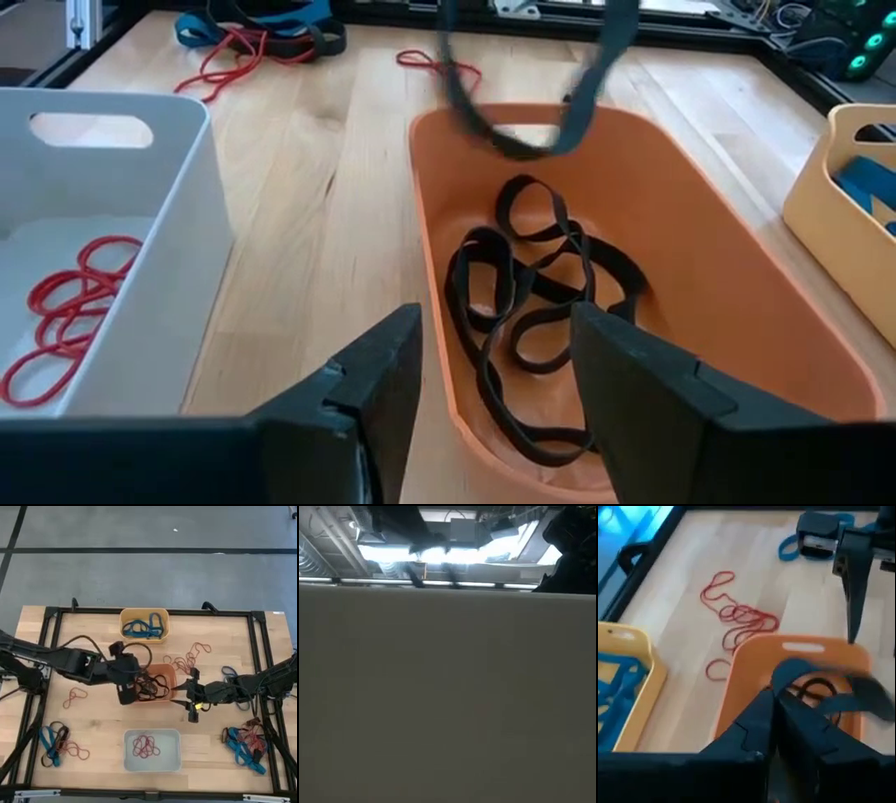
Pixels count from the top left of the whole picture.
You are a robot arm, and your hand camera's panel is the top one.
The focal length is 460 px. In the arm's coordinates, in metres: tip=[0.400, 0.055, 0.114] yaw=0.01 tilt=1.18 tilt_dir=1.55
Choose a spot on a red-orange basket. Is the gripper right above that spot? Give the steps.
Red-orange basket: at (674, 182)
Going straight down, the gripper lands at: (469, 415)
Offset right in the picture ≈ 0.115 m
Offset up in the picture ≈ 0.136 m
Picture right, in the arm's axes = (cos(yaw), sin(yaw)) = (cos(0.01), sin(0.01)) = (1.000, 0.010)
Picture up, in the arm's axes = (-sin(yaw), cos(yaw)) = (-0.010, 1.000)
Move = offset right × picture right + offset up × picture up = 0.115 × (1.000, 0.010) + 0.136 × (-0.010, 1.000) = (0.114, 0.137) m
Target = tip + move = (0.400, 0.055) + (0.114, 0.137) = (0.514, 0.192) m
Distance to move = √(0.114² + 0.137²) = 0.178 m
Lined up (within 0.02 m)? 0.178 ≥ 0.02, so no
